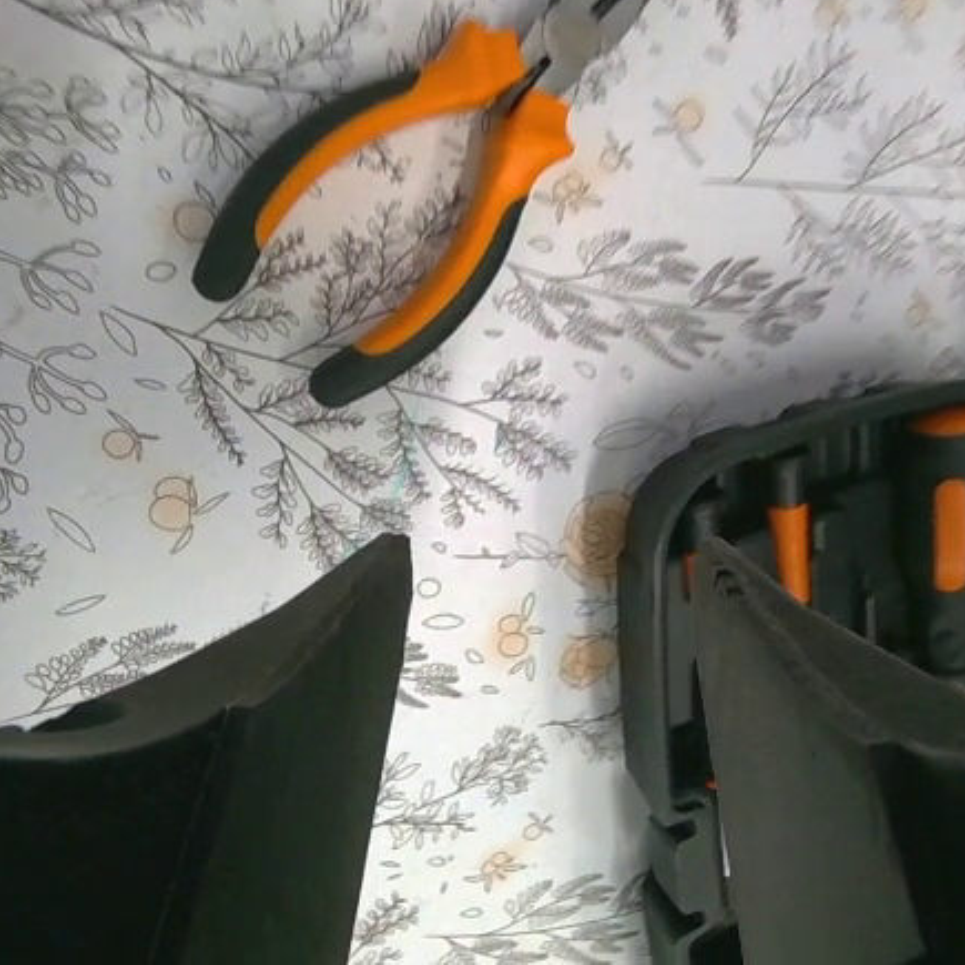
If the wrist camera rolled 180 degrees about its lens axis, on which side of the screwdriver @ column 946, row 486 would the pliers @ column 515, row 78 appear, right or left? -> Right.
Is the gripper's horizontal pixel coordinate larger or smaller than the screwdriver @ column 946, row 486's, when x is measured from the left edge of the camera image? -> Smaller.
If y increases upward from the bottom of the image, is the y of the pliers @ column 515, row 78 minus the y of the screwdriver @ column 946, row 486 positive or negative? -> Positive.
